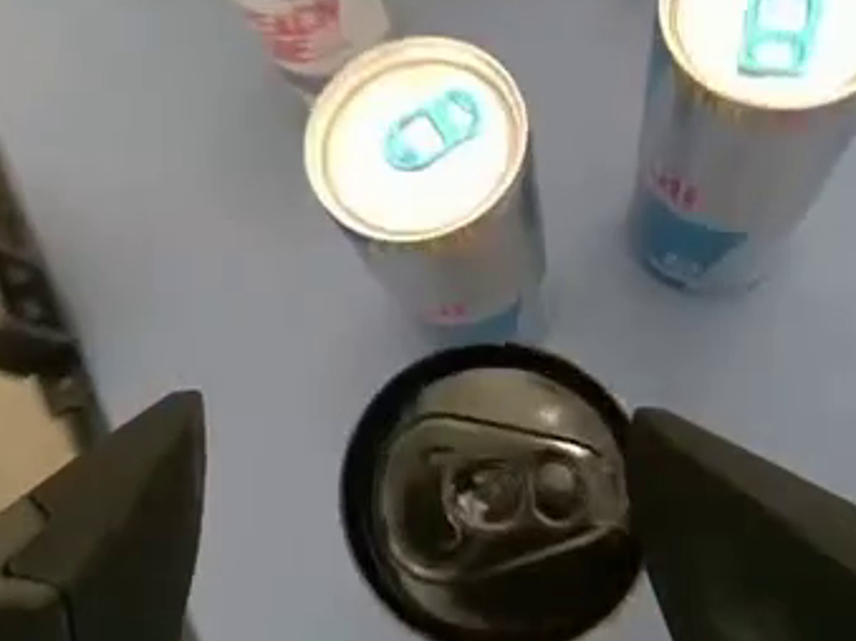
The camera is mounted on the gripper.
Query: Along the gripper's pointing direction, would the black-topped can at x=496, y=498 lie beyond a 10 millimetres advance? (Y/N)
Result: Y
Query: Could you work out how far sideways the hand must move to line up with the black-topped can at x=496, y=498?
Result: right 1.4 centimetres
